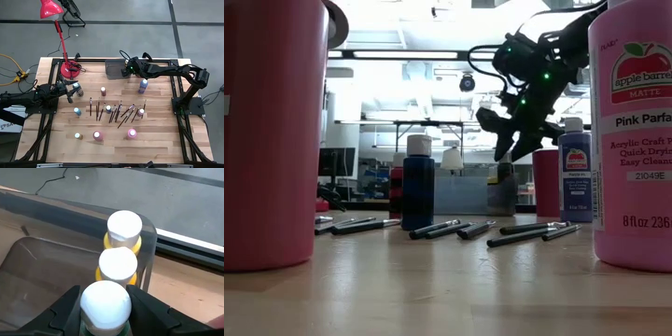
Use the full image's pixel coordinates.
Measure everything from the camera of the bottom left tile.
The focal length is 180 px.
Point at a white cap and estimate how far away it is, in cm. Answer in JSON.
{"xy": [104, 306], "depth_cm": 8.9}
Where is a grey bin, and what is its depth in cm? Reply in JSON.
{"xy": [8, 272], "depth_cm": 24.6}
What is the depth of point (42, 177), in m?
1.58
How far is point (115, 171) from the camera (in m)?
1.55
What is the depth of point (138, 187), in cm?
143.5
